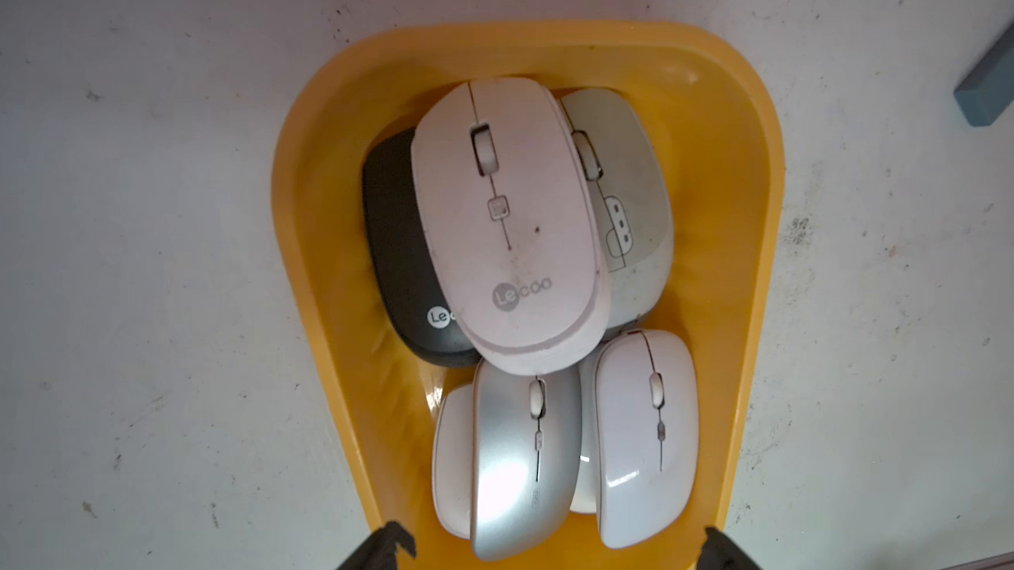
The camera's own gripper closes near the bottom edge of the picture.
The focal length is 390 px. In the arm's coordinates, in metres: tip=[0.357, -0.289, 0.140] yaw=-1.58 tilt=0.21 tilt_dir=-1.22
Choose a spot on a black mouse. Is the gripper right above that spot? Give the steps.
Black mouse: at (426, 328)
Going straight down, the gripper lands at: (508, 382)
Offset right in the picture ≈ -0.032 m
Offset up in the picture ≈ 0.022 m
Picture right, in the arm's axes = (cos(yaw), sin(yaw)) = (cos(-1.58), sin(-1.58)) = (-0.009, -1.000)
Picture up, in the arm's axes = (-sin(yaw), cos(yaw)) = (1.000, -0.009)
Move = offset right × picture right + offset up × picture up = -0.032 × (-0.009, -1.000) + 0.022 × (1.000, -0.009) = (0.022, 0.032) m
Target = tip + move = (0.357, -0.289) + (0.022, 0.032) = (0.379, -0.257) m
Length of the move = √(0.022² + 0.032²) = 0.039 m
Lined up (within 0.02 m)? 0.039 ≥ 0.02, so no
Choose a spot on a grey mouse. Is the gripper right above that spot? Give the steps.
Grey mouse: at (527, 408)
Going straight down, the gripper lands at: (508, 382)
Offset right in the picture ≈ 0.008 m
Offset up in the picture ≈ -0.012 m
Picture right, in the arm's axes = (cos(yaw), sin(yaw)) = (cos(-1.58), sin(-1.58)) = (-0.009, -1.000)
Picture up, in the arm's axes = (-sin(yaw), cos(yaw)) = (1.000, -0.009)
Move = offset right × picture right + offset up × picture up = 0.008 × (-0.009, -1.000) + (-0.012) × (1.000, -0.009) = (-0.012, -0.008) m
Target = tip + move = (0.357, -0.289) + (-0.012, -0.008) = (0.345, -0.297) m
Length of the move = √((-0.012)² + (-0.008)²) = 0.014 m
Lined up (within 0.02 m)? 0.014 < 0.02, so yes
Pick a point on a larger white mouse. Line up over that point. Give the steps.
Larger white mouse: at (504, 205)
Going straight down, the gripper lands at: (508, 382)
Offset right in the picture ≈ 0.000 m
Offset up in the picture ≈ 0.071 m
Picture right, in the arm's axes = (cos(yaw), sin(yaw)) = (cos(-1.58), sin(-1.58)) = (-0.009, -1.000)
Picture up, in the arm's axes = (-sin(yaw), cos(yaw)) = (1.000, -0.009)
Move = offset right × picture right + offset up × picture up = 0.000 × (-0.009, -1.000) + 0.071 × (1.000, -0.009) = (0.071, -0.001) m
Target = tip + move = (0.357, -0.289) + (0.071, -0.001) = (0.428, -0.290) m
Length of the move = √(0.071² + (-0.001)²) = 0.071 m
Lined up to begin with (within 0.02 m)? 0.071 ≥ 0.02, so no
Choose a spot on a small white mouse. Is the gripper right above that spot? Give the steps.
Small white mouse: at (647, 403)
Going straight down, the gripper lands at: (508, 382)
Offset right in the picture ≈ 0.062 m
Offset up in the picture ≈ -0.013 m
Picture right, in the arm's axes = (cos(yaw), sin(yaw)) = (cos(-1.58), sin(-1.58)) = (-0.009, -1.000)
Picture up, in the arm's axes = (-sin(yaw), cos(yaw)) = (1.000, -0.009)
Move = offset right × picture right + offset up × picture up = 0.062 × (-0.009, -1.000) + (-0.013) × (1.000, -0.009) = (-0.014, -0.062) m
Target = tip + move = (0.357, -0.289) + (-0.014, -0.062) = (0.343, -0.351) m
Length of the move = √((-0.014)² + (-0.062)²) = 0.064 m
Lined up (within 0.02 m)? 0.064 ≥ 0.02, so no
